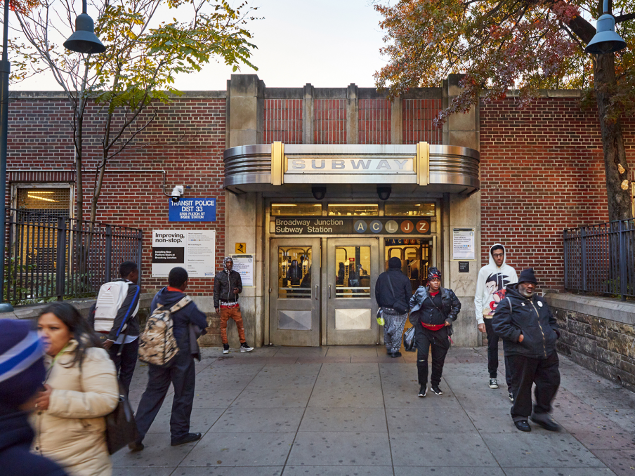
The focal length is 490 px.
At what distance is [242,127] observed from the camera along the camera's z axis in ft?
33.1

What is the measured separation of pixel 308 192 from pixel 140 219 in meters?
3.49

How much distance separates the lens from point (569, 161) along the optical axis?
32.6ft

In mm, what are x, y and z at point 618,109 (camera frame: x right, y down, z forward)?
(5214, -2232, 8406)

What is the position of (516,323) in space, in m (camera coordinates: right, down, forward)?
(2.04, 0.87, 4.99)

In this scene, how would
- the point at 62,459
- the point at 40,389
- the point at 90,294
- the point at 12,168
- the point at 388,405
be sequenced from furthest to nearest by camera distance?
1. the point at 12,168
2. the point at 90,294
3. the point at 388,405
4. the point at 62,459
5. the point at 40,389

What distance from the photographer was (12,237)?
6.32m

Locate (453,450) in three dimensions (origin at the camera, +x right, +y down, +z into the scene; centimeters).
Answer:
(126, 197, 453)

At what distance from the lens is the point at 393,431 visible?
505 centimetres

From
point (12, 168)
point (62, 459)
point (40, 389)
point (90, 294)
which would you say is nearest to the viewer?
point (40, 389)

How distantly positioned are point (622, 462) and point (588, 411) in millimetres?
1474

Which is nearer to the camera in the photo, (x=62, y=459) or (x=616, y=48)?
(x=62, y=459)

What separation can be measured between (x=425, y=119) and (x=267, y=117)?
3280 millimetres

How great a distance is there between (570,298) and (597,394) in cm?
243

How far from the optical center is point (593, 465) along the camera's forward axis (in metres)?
4.14

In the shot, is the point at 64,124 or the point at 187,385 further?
the point at 64,124

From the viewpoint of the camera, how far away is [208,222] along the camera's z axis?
10155 millimetres

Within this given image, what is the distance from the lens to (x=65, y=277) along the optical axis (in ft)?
25.5

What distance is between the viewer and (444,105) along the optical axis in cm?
1008

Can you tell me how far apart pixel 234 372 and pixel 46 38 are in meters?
7.07

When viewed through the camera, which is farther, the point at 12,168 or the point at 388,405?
the point at 12,168

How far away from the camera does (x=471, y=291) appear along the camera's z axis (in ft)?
32.2

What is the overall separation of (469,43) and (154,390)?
28.6 ft
